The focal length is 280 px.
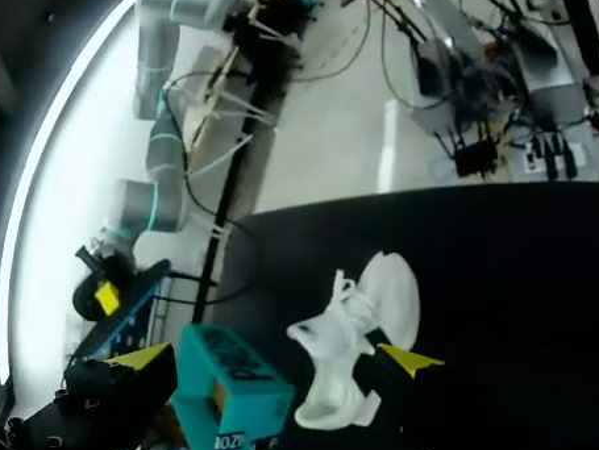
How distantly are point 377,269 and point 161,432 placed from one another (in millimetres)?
3573

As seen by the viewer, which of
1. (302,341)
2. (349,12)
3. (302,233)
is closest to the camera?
(302,341)

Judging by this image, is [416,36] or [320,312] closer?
[320,312]

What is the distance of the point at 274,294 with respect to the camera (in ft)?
2.260

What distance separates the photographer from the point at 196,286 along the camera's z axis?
3.103 m

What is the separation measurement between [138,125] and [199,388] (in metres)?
3.016

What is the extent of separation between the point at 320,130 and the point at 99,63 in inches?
113.68

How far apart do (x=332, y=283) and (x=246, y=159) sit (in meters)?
3.101

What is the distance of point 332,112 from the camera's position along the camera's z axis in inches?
87.31

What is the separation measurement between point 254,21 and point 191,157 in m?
2.168

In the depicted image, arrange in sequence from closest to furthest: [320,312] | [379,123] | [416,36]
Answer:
[320,312], [416,36], [379,123]

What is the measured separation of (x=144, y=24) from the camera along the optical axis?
372 millimetres

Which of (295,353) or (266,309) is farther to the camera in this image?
(266,309)

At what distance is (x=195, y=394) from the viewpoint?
76.3 cm

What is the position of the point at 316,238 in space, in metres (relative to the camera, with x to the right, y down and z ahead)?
(0.038, 0.031, 0.621)

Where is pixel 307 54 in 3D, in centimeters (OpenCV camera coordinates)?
(13.4, -209.6, 295.4)

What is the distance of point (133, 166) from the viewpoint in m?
2.678

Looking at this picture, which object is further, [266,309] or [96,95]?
[96,95]

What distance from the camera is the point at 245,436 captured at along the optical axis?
443mm

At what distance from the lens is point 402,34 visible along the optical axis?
172.6cm

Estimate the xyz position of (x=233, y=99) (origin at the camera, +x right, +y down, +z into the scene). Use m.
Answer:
(-0.738, -1.479, 2.947)

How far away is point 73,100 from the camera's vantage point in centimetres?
220.2

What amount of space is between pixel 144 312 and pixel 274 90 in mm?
3142
